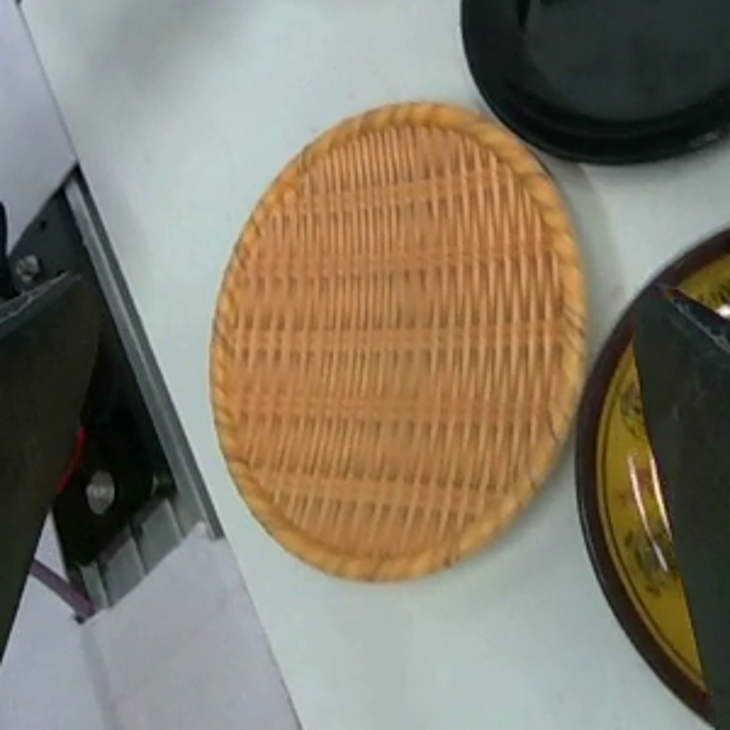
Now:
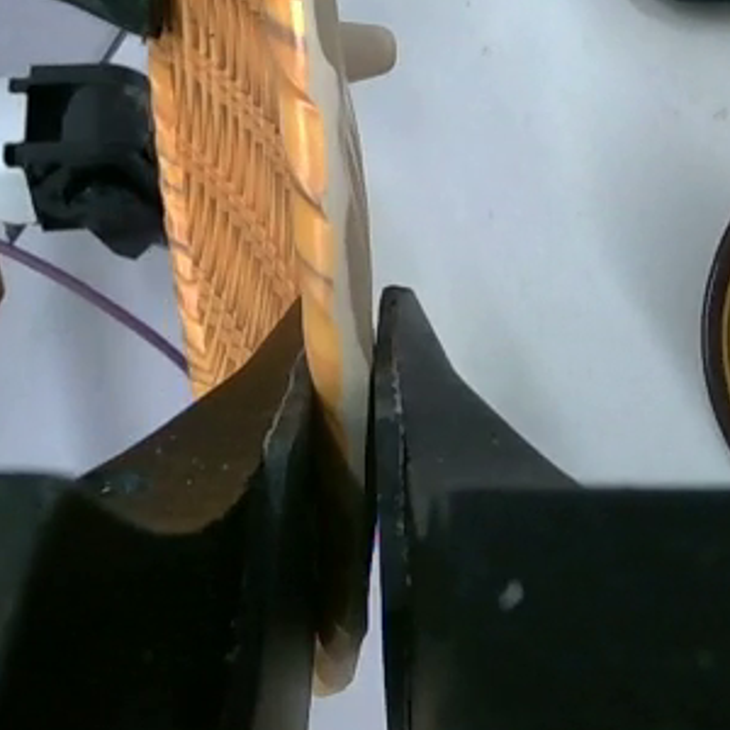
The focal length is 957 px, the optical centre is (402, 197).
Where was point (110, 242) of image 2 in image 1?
out of view
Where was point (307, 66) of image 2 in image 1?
moved
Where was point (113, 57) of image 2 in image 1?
out of view
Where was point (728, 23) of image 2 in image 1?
[621, 182]
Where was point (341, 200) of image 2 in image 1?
moved
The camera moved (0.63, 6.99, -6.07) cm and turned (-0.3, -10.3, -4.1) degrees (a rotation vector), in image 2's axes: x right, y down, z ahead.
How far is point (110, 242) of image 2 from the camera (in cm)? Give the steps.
In image 1: out of view, so can't triangulate
Estimated depth: about 52.0 cm
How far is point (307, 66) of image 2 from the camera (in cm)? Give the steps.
In image 1: it moved, so can't triangulate
Estimated depth: about 10.4 cm
